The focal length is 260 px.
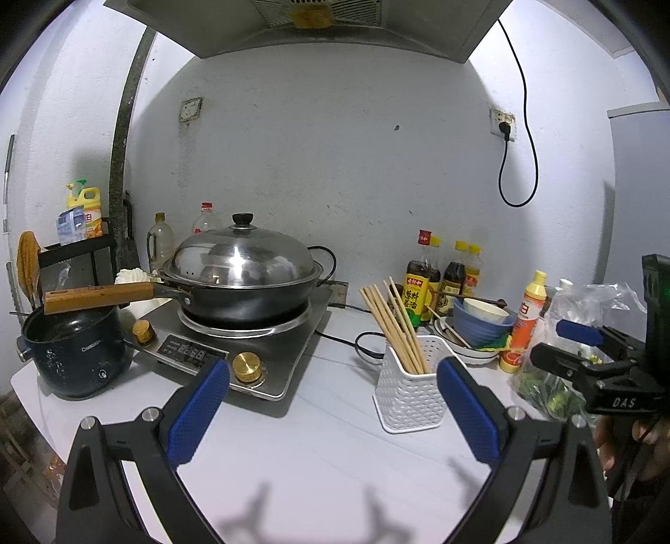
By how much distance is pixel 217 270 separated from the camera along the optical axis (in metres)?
0.376

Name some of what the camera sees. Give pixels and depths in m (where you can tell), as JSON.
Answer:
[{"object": "dark pot", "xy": [71, 352]}, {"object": "lidded wok", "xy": [241, 268], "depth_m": 0.389}, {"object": "white perforated holder", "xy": [408, 398], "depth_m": 0.302}, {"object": "induction cooker", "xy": [268, 356], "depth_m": 0.366}]

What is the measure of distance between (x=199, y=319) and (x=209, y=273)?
9.7 centimetres

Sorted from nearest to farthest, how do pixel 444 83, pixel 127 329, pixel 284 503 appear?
1. pixel 284 503
2. pixel 127 329
3. pixel 444 83

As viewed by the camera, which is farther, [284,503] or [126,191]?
[126,191]

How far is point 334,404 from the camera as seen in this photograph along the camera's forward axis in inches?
15.17

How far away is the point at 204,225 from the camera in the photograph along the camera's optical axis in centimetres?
68.2

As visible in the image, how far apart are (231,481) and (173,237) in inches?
31.12

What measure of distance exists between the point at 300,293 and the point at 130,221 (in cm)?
84.1

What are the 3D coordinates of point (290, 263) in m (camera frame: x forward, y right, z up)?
(0.440, -0.071, 0.037)

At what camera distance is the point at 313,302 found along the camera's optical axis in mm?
574

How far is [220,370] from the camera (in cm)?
9.6

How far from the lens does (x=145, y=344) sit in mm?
351

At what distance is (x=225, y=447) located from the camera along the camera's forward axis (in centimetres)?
27.3

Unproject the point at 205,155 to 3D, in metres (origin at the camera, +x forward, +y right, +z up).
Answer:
(0.688, -0.410, 0.422)

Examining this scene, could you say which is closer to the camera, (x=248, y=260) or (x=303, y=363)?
(x=248, y=260)

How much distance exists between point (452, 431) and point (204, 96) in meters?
1.116

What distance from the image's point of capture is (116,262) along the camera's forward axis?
0.721 metres
